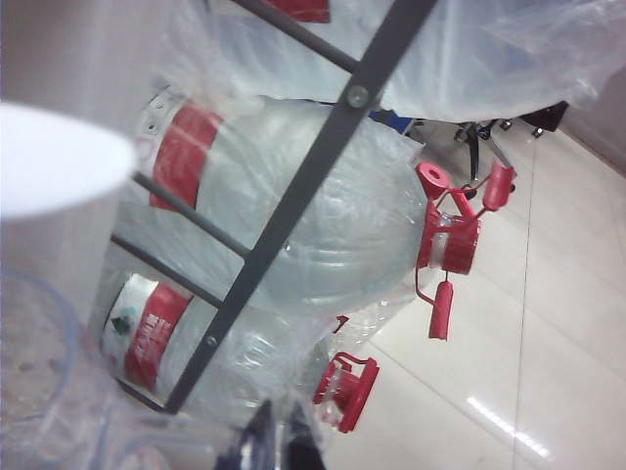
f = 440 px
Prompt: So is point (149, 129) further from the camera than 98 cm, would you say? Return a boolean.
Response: False

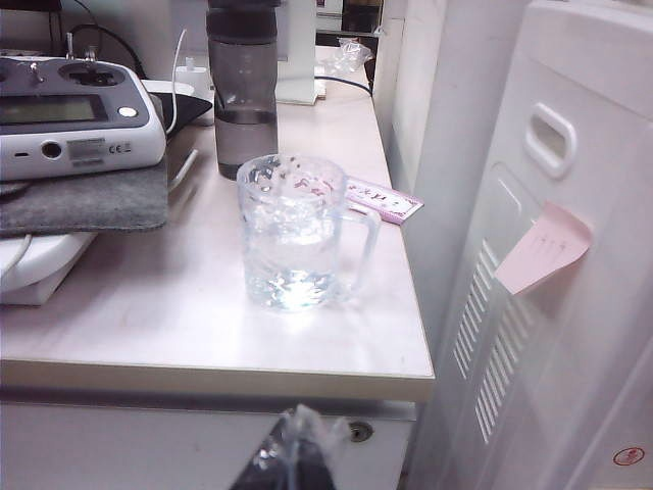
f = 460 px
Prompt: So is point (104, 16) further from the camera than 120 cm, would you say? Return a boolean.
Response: False

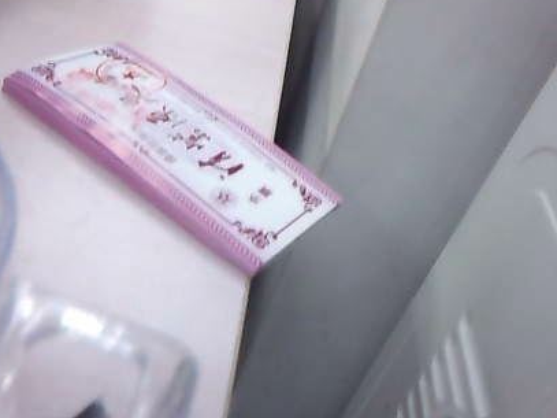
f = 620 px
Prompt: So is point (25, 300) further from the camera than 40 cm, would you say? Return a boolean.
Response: False

